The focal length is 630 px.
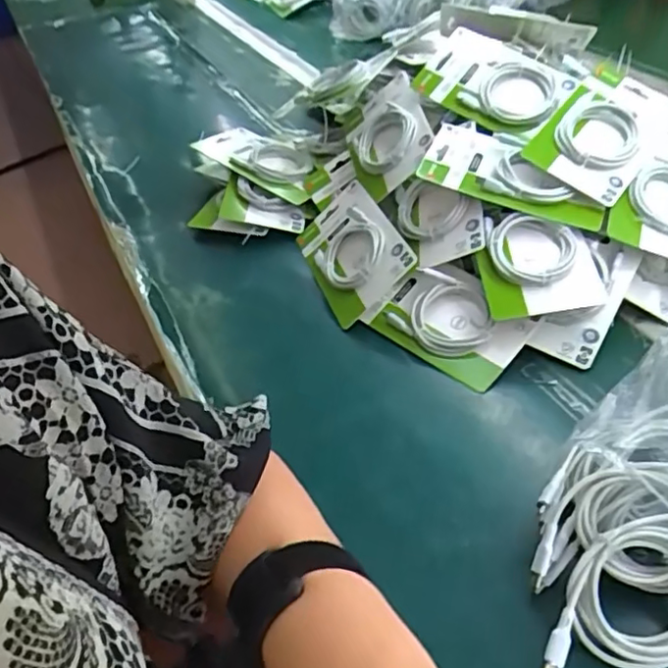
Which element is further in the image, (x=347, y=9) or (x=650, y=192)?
(x=347, y=9)

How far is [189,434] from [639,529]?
0.284 meters

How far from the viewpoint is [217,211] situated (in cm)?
76.6

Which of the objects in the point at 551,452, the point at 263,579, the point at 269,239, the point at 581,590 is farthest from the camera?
the point at 269,239

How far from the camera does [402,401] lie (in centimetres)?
56.4

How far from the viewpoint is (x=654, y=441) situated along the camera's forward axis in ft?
1.431

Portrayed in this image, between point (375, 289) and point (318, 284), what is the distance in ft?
0.246

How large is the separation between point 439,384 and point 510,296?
0.334ft

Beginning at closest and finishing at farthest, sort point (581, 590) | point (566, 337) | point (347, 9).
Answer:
point (581, 590) → point (566, 337) → point (347, 9)

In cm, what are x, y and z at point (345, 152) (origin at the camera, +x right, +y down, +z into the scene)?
(1.5, -22.3, 78.1)

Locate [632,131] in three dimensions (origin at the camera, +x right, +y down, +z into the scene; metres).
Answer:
(0.310, -0.210, 0.652)

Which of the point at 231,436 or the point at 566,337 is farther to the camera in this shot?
the point at 566,337

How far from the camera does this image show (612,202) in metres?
0.618

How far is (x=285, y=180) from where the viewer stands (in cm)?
79.2

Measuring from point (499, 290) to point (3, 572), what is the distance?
0.473 m

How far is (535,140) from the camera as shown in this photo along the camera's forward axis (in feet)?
2.186

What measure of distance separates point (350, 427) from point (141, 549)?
291mm

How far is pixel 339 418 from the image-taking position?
0.575m

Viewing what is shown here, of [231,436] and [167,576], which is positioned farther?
[231,436]

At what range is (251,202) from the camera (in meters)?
0.763

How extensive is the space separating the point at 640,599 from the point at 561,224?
1.104 feet

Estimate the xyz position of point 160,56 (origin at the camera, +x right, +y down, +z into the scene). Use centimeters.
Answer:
(-36.8, -58.9, 135.8)

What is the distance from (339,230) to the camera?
0.706 metres
